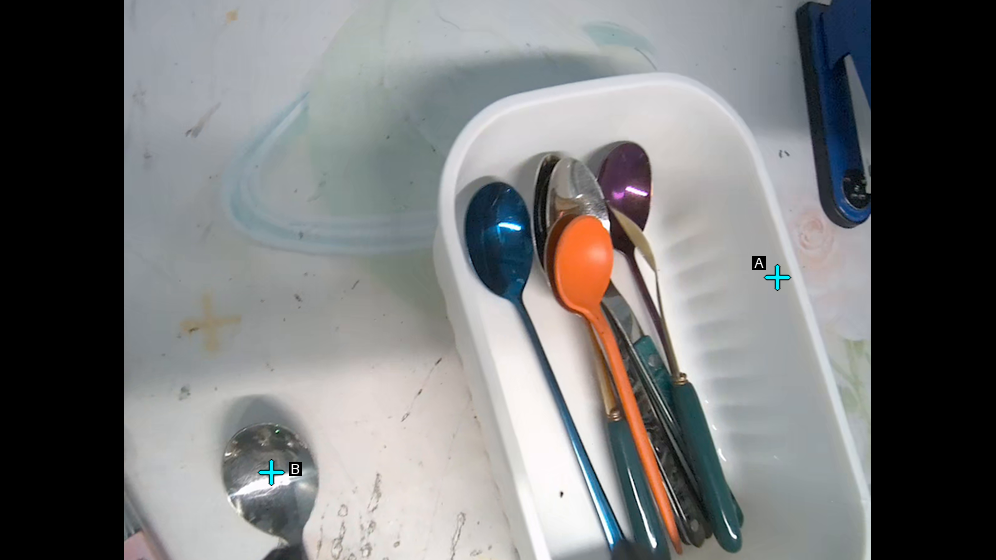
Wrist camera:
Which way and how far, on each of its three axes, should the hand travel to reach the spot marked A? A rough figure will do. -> 6 inches right / 0 inches up / 5 inches forward
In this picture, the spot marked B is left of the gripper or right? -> left
